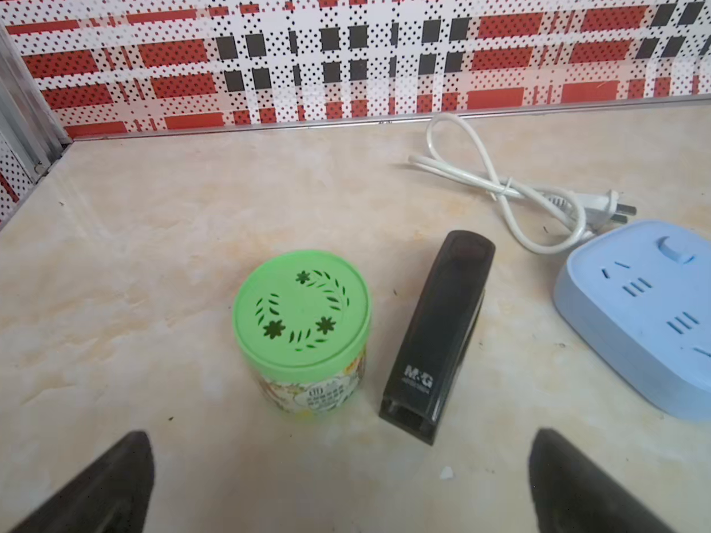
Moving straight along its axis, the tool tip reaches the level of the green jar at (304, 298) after 9.9 cm.
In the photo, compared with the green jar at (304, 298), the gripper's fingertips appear lower.
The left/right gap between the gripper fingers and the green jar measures 1.6 cm left.
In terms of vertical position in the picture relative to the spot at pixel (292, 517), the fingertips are further up.
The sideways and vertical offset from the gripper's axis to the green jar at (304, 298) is 1.6 cm left and 2.7 cm down.
